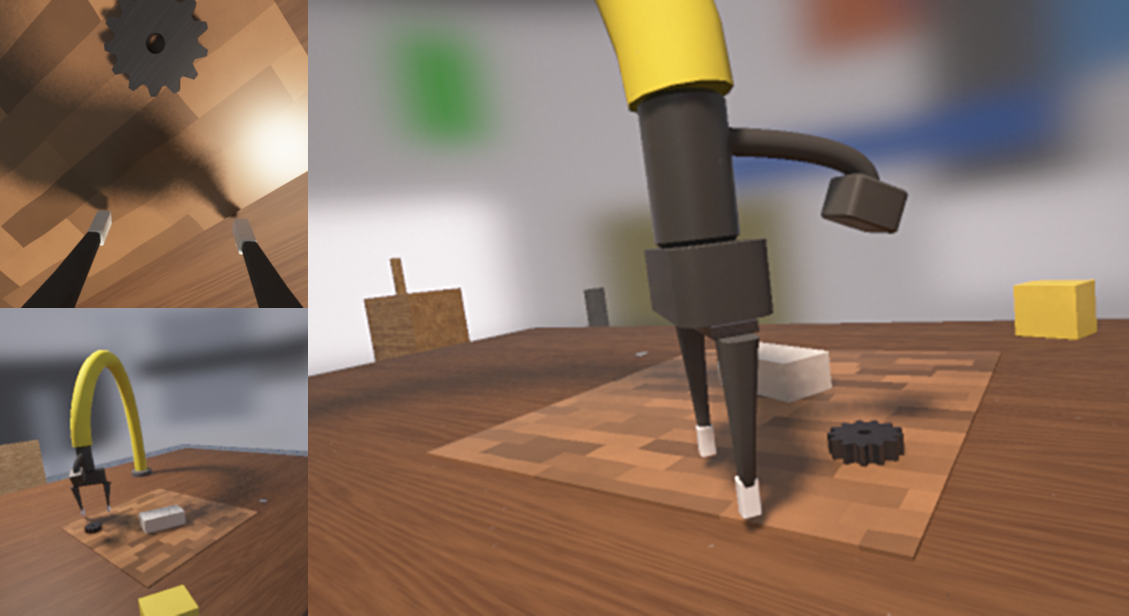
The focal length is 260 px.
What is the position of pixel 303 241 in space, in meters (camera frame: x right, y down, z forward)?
(0.088, 0.051, 0.152)

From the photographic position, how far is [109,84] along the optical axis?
0.430 ft

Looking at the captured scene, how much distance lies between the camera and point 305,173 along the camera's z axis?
0.450 ft

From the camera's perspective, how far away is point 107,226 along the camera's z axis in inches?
5.51

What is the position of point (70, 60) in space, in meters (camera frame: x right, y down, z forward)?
(-0.040, -0.045, 0.129)

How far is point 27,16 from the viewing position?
0.124 metres

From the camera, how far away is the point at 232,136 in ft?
0.434

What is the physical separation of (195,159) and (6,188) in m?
0.113

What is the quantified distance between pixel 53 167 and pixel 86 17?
81 millimetres

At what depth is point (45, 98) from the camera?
138mm

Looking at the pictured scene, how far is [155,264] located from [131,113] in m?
0.100

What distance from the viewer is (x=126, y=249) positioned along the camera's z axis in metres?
0.167

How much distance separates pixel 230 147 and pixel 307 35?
0.060m

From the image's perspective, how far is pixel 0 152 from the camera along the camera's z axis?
153 mm

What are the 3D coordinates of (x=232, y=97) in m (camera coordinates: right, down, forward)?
(0.037, -0.027, 0.126)

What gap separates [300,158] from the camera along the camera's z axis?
0.132 m
